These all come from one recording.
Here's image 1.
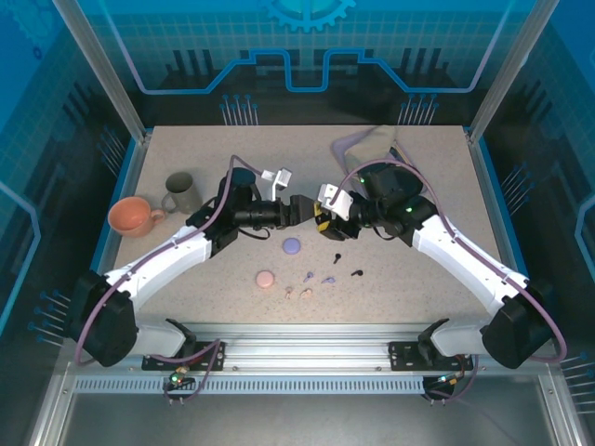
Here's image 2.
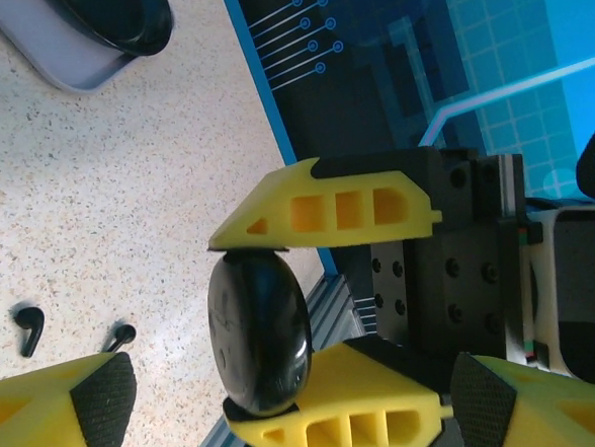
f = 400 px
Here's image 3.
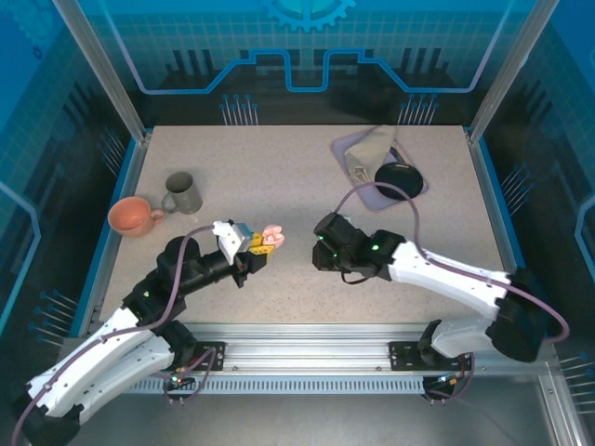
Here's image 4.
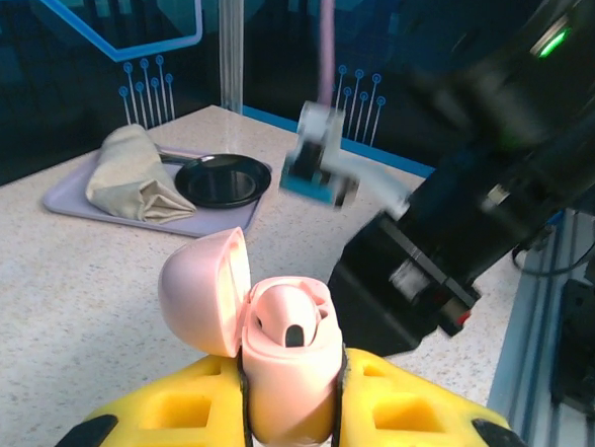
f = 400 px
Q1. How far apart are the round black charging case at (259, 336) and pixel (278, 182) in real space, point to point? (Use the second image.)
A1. Approximately 4.3cm

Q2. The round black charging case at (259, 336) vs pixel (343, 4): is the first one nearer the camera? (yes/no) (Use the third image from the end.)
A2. Yes

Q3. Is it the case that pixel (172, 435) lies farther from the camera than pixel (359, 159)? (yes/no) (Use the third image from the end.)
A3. Yes

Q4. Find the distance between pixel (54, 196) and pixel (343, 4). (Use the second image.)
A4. Approximately 51.8cm

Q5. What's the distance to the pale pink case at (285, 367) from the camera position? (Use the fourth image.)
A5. Approximately 7.0cm

